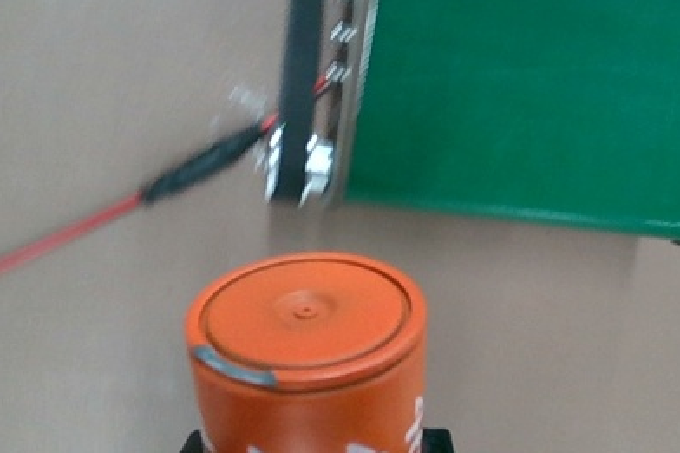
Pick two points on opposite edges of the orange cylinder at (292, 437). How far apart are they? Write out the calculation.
Physical span ≈ 4.0 cm
Opposite edges: (205, 437), (420, 437)
Apparent span = 420 - 205 = 215 px
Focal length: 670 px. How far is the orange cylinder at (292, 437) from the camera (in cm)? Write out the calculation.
Distance = focal length * physical span / apparent span = 670 * 4.0 / 215 = 12.5 cm
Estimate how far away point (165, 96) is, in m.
0.283
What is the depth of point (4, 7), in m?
0.264
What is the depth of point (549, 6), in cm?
24.0
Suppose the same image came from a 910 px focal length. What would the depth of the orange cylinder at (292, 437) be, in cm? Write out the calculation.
Distance = focal length * physical span / apparent span = 910 * 4.0 / 215 = 16.9 cm
